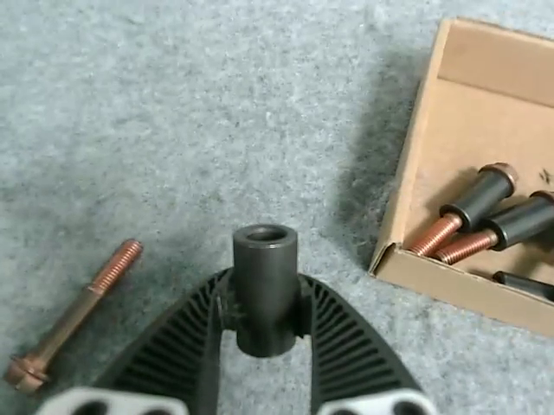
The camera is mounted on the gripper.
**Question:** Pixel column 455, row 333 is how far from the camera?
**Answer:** About 169 millimeters.

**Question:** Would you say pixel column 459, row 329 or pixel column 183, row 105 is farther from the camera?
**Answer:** Pixel column 183, row 105.

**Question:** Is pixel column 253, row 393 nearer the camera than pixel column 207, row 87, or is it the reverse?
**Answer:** Pixel column 253, row 393.

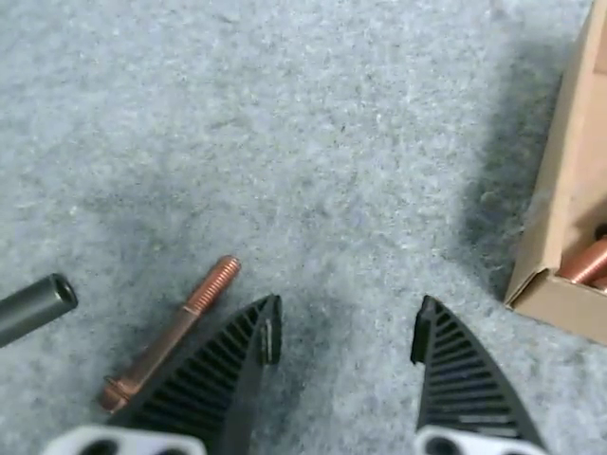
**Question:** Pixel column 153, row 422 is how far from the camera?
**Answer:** About 80 millimeters.

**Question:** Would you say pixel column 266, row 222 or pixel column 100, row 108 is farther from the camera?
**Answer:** Pixel column 100, row 108.

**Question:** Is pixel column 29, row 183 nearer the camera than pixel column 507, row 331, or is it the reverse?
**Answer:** Pixel column 507, row 331.

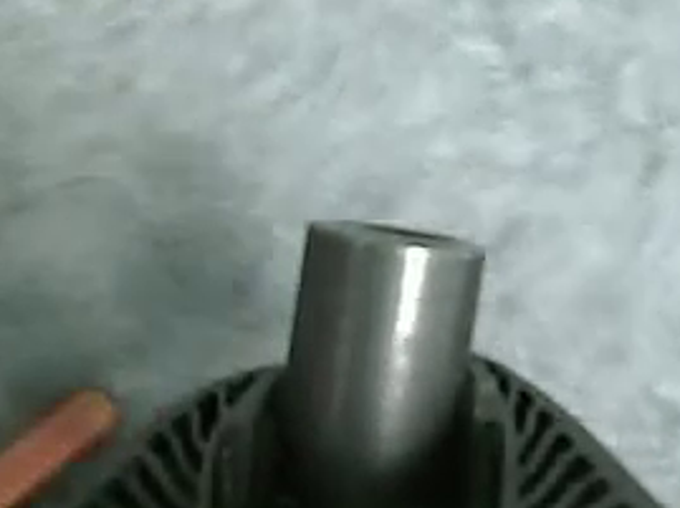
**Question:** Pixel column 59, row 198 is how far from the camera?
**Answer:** About 175 millimeters.

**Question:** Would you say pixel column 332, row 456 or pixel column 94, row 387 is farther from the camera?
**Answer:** Pixel column 94, row 387.

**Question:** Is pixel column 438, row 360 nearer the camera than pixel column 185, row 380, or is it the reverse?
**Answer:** Pixel column 438, row 360.

